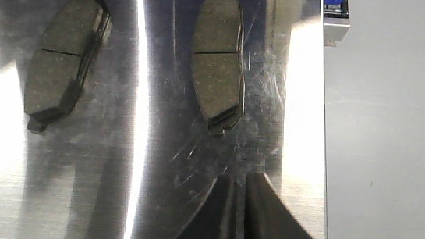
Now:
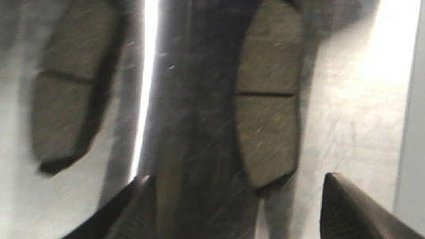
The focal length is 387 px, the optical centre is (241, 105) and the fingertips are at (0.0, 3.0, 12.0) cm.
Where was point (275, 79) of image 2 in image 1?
[220, 42]
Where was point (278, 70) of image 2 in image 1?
[222, 35]
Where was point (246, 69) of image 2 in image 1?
[198, 36]
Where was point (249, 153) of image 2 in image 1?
[203, 93]
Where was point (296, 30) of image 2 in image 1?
[234, 10]
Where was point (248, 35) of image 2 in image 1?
[200, 14]
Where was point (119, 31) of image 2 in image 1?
[103, 20]
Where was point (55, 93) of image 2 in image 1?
[48, 62]
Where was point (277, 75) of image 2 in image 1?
[221, 39]
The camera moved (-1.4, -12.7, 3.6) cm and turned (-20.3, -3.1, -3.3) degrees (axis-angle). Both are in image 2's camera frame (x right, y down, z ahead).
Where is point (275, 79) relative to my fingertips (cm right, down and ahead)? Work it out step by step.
In image 1: (220, 42)
Lens distortion: small
Without the rotation = (220, 42) rotated by (20.3, 3.1, 3.3) degrees = (248, -115)
Disparity in y = -115 - 79 = -194 px
Pixels from centre = -115 - 105 = -220 px
Depth = (focal length · move down - pixels from centre · move ahead) / disparity = (387 · (-12.7) - (-220) · 3.6) / (-194) = (-4914.9 - (-792)) / (-194) = -4122.9 / (-194) = 21.3 cm
Right of the camera = (x - centre x) · depth / focal length = (275 - 241) · 21.3 / 387 = 1.9 cm
Down from the camera = (y - centre y) · depth / focal length = (79 - 105) · 21.3 / 387 = -1.4 cm
Offset = (right, down, depth) - fingertips = (1.9, -1.4, 21.3) - (0.0, 3.0, 12.0) = (1.9, -4.4, 9.3) cm
Would closing now pinch that exact spot? no
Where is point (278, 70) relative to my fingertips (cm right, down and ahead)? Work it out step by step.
In image 1: (222, 35)
Lens distortion: small
Without the rotation = (222, 35) rotated by (20.3, 3.1, 3.3) degrees = (251, -124)
Disparity in y = -124 - 70 = -194 px
Pixels from centre = -124 - 105 = -229 px
Depth = (focal length · move down - pixels from centre · move ahead) / disparity = (387 · (-12.7) - (-229) · 3.6) / (-194) = (-4914.9 - (-824.4)) / (-194) = -4090.5 / (-194) = 21.1 cm
Right of the camera = (x - centre x) · depth / focal length = (278 - 241) · 21.1 / 387 = 2.0 cm
Down from the camera = (y - centre y) · depth / focal length = (70 - 105) · 21.1 / 387 = -1.9 cm
Offset = (right, down, depth) - fingertips = (2.0, -1.9, 21.1) - (0.0, 3.0, 12.0) = (2.0, -4.9, 9.1) cm
Would closing now pinch that exact spot? no
